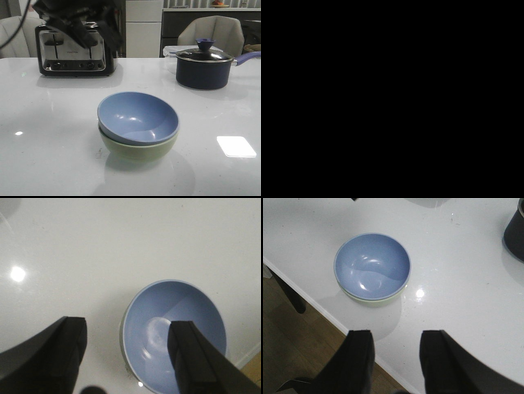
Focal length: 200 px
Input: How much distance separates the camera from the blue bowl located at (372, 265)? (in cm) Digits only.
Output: 41.1
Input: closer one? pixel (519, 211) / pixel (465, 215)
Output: pixel (519, 211)
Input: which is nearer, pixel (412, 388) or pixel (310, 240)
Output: pixel (412, 388)
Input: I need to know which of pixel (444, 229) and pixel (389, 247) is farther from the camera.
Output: pixel (444, 229)
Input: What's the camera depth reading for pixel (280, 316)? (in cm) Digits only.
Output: 119.4
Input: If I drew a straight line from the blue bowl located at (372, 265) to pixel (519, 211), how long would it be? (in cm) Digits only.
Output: 33.2
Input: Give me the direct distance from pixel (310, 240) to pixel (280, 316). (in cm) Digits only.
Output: 89.5
